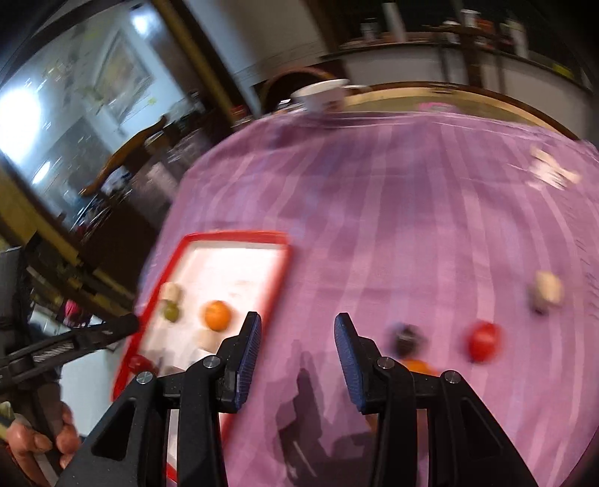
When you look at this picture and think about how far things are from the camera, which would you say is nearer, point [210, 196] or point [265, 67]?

point [210, 196]

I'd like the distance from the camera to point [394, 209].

9.5 inches

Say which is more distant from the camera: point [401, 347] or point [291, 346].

point [291, 346]

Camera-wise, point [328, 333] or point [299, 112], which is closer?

point [328, 333]

